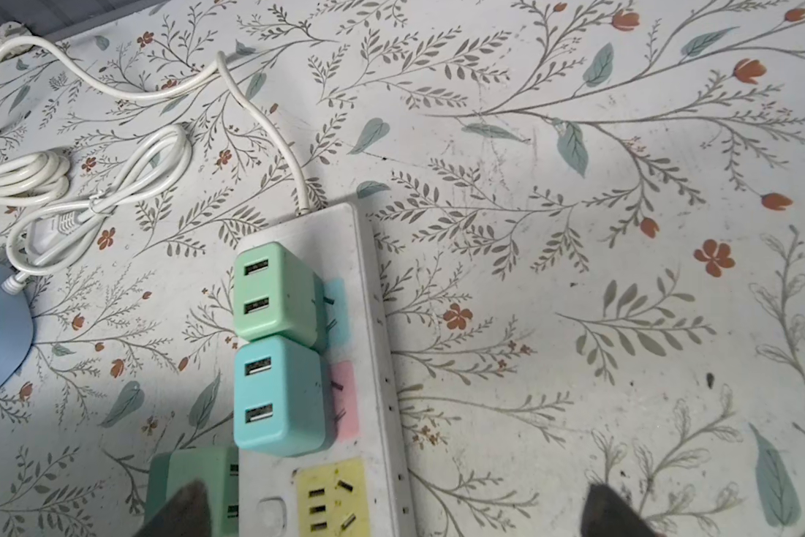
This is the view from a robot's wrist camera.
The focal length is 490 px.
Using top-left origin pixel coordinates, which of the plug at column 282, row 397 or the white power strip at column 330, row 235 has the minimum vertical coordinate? the white power strip
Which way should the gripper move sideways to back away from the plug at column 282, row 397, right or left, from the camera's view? right
